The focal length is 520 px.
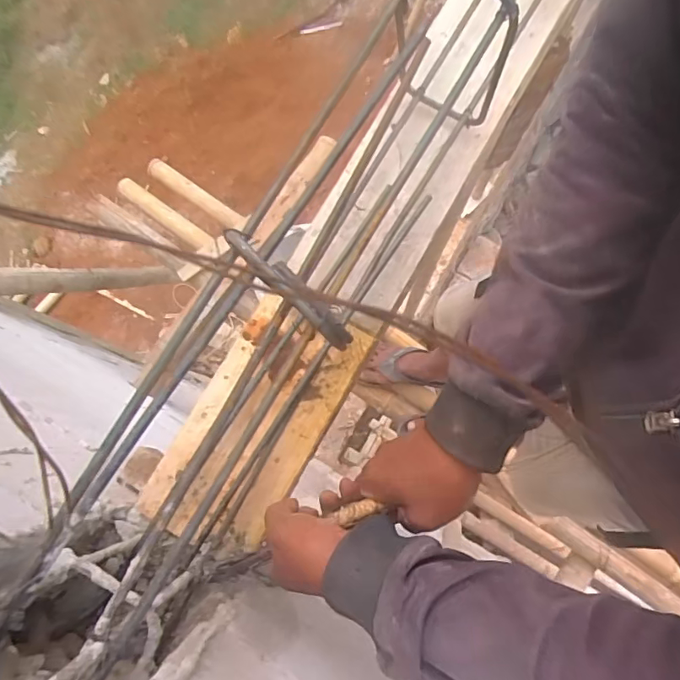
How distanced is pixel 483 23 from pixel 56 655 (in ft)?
2.22

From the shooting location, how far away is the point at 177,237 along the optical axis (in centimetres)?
133.2

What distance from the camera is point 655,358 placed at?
28.9cm

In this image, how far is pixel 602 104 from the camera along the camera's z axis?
285mm

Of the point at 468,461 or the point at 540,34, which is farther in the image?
the point at 540,34

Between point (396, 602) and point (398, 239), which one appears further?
point (398, 239)

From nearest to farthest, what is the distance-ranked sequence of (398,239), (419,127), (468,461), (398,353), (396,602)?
(396,602), (468,461), (398,239), (419,127), (398,353)

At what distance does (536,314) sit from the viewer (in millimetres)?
313

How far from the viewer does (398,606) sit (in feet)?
0.96

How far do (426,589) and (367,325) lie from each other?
9.85 inches

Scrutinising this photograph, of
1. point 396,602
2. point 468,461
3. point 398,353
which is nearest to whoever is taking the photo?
point 396,602

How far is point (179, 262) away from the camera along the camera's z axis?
1.31 meters

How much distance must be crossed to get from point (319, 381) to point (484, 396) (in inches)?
7.57

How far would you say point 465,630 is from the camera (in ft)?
0.92

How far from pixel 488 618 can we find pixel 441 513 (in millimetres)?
79

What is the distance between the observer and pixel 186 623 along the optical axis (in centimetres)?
42.5

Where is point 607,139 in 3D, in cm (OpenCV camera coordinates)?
(14.8, -11.0, 28.5)

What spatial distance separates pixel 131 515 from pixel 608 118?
46.8 cm

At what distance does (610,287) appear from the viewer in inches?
12.17

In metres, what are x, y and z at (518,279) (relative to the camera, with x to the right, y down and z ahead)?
(0.111, -0.038, 0.322)

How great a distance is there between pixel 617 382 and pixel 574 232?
10.3 cm

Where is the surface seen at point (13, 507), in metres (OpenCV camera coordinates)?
(-0.216, 0.111, 0.342)
